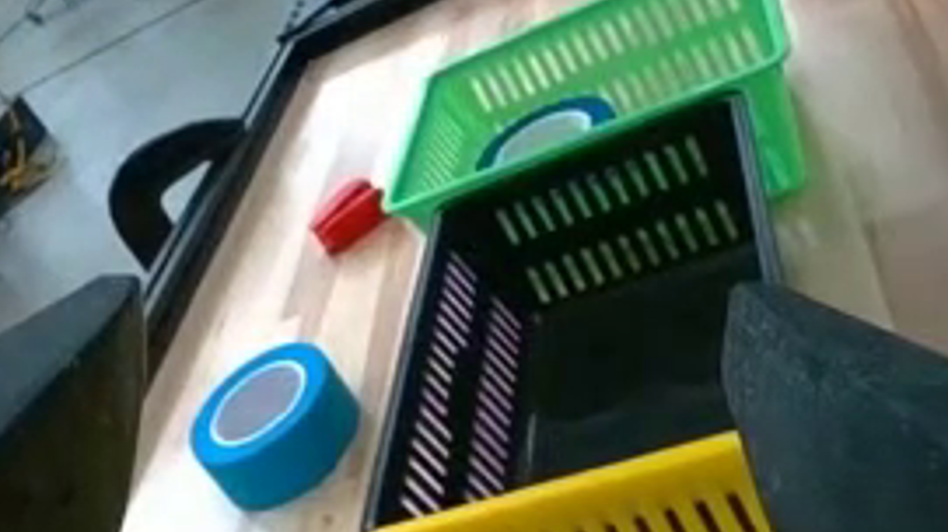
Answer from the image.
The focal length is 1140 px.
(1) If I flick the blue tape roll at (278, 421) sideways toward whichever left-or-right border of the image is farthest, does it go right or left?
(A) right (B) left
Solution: A
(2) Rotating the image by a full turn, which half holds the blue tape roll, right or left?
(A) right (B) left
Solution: B
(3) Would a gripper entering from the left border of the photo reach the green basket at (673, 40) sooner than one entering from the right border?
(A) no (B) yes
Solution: A
